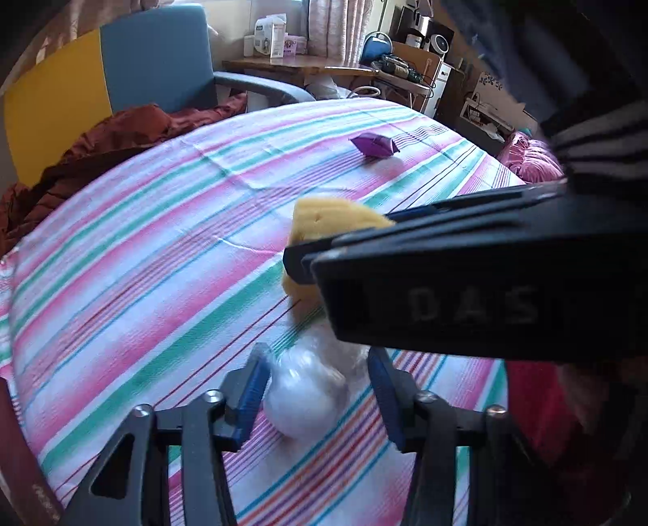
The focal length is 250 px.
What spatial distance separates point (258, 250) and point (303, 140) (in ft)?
0.663

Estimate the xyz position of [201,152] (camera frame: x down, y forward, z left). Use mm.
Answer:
(-163, 256, 145)

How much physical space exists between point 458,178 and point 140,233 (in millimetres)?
407

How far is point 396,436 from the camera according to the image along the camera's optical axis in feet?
0.223

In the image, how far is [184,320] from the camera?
144 millimetres

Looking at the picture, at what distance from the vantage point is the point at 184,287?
15.7cm

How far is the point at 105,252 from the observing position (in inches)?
6.30

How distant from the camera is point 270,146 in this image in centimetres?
27.6

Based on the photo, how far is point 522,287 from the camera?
23 millimetres

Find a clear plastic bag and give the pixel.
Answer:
(308, 393)

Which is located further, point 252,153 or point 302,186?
point 252,153

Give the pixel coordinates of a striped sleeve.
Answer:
[600, 150]

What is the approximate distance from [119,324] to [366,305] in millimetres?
174

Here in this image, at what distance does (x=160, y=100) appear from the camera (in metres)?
0.510

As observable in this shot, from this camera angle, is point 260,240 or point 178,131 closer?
point 260,240

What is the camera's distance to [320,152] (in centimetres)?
28.0

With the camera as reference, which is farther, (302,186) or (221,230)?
(302,186)

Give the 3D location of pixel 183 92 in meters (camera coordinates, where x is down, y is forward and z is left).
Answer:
(-0.629, 0.547, 0.443)

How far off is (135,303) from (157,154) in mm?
232
